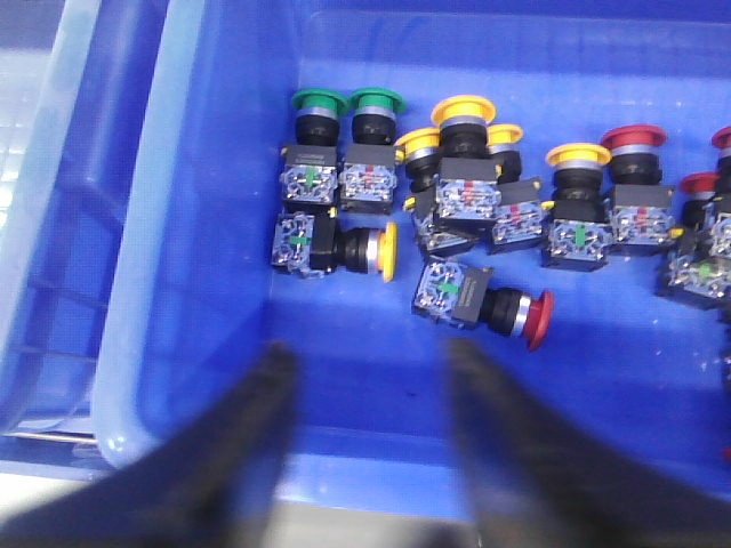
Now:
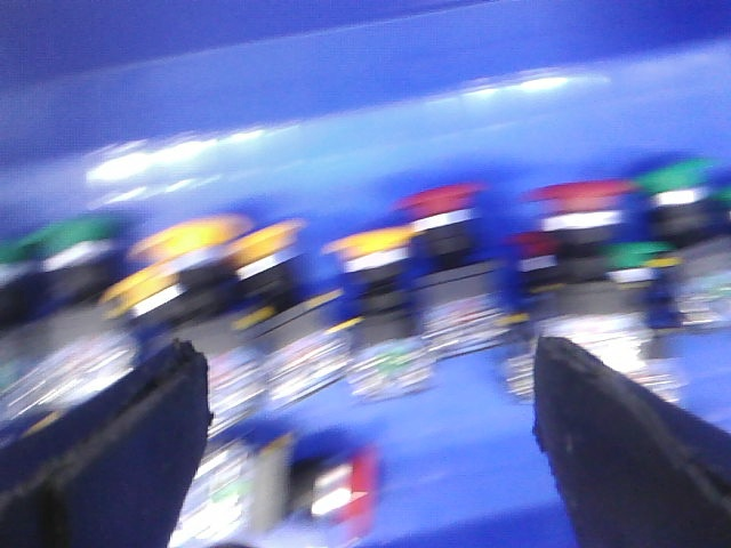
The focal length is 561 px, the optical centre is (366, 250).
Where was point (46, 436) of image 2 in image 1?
on the gripper
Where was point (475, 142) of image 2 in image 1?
[667, 114]
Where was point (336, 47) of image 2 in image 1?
[574, 30]
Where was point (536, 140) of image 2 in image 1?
[715, 124]
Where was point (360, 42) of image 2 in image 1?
[592, 30]
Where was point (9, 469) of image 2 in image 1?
on the gripper
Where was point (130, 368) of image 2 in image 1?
[391, 195]
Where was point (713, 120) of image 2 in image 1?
out of view
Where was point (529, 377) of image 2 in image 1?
[685, 273]
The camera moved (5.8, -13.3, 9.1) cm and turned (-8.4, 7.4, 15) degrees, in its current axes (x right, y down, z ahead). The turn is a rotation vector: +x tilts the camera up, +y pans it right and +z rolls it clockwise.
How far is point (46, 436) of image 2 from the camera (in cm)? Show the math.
Same point in image 1: it moves with the camera, so can't triangulate
Depth ≈ 7.7 cm
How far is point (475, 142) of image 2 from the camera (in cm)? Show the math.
Same point in image 1: (667, 114)
Lens distortion: small
Without the rotation = (667, 114) rotated by (8.4, -7.4, -15) degrees = (539, -32)
Parallax in y = -32 − 142 = -174 px
Pixels from centre = -32 − 250 = -282 px
Depth = (focal length × move down − pixels from centre × move ahead) / parallax = (561 × (-13.3) − (-282) × 9.1) / (-174) = (-7461.3 − (-2566.2)) / (-174) = -4895.1 / (-174) = 28.1 cm
